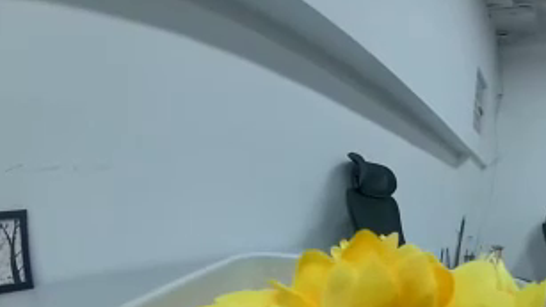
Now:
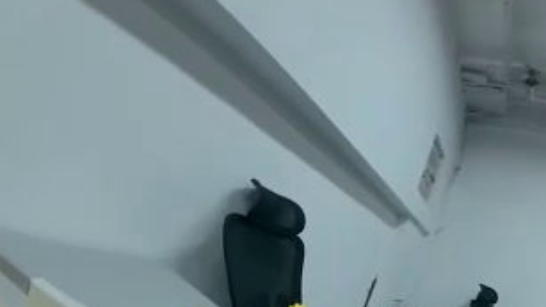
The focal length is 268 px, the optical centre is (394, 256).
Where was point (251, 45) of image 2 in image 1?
[325, 27]
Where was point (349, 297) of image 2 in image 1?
[430, 242]
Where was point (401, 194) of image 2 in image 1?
[460, 134]
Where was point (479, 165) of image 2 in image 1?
[520, 88]
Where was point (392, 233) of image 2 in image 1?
[454, 173]
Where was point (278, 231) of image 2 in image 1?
[378, 196]
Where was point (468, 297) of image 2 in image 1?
[537, 221]
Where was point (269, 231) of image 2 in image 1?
[373, 197]
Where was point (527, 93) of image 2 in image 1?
out of view
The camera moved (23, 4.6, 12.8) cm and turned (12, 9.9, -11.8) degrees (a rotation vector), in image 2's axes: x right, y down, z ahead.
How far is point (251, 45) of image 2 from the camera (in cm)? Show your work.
In image 1: (325, 27)
Lens distortion: too large to triangulate
Depth by eye ~ 62.3 cm
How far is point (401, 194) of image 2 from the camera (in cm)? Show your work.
In image 1: (460, 134)
Lens distortion: too large to triangulate
Depth by eye ~ 185.3 cm
